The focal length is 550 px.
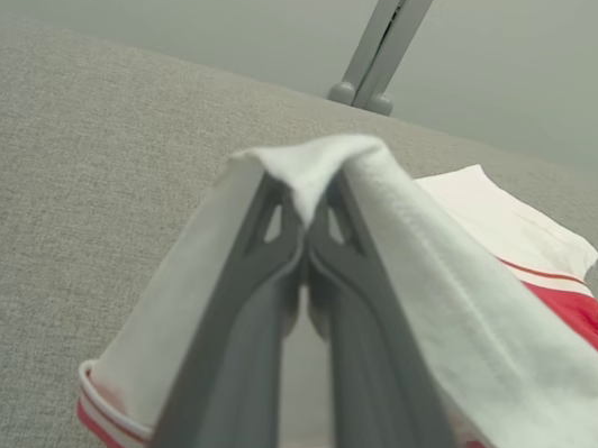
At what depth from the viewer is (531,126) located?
924 millimetres

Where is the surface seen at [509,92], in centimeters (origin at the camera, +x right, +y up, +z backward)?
(34.2, 21.3, -87.5)

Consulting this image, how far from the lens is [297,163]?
0.306 ft

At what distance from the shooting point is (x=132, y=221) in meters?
0.28

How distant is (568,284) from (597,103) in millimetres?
673

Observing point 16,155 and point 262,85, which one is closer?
point 16,155

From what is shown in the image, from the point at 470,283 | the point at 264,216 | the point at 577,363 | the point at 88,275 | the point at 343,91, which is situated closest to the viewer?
the point at 264,216

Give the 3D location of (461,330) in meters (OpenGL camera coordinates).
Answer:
(0.036, -0.023, -0.127)

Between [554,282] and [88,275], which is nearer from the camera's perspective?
[88,275]

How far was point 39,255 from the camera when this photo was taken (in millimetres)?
252

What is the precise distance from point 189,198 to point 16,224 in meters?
0.09

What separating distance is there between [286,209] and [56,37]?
15.59 inches

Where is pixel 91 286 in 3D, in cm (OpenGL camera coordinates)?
(-9.3, -2.8, -25.0)

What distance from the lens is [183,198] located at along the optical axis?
0.31 m

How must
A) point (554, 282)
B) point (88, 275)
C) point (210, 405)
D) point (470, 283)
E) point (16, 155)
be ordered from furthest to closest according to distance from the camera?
point (554, 282)
point (16, 155)
point (88, 275)
point (470, 283)
point (210, 405)

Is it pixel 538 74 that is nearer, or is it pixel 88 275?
pixel 88 275

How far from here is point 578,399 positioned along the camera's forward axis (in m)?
0.15

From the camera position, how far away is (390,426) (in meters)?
0.07

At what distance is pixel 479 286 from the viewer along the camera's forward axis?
0.409 feet

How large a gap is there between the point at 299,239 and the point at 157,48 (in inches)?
30.33

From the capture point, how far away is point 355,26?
784mm

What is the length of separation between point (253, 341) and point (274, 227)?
0.02 meters

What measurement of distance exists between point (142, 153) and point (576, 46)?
75.9 cm
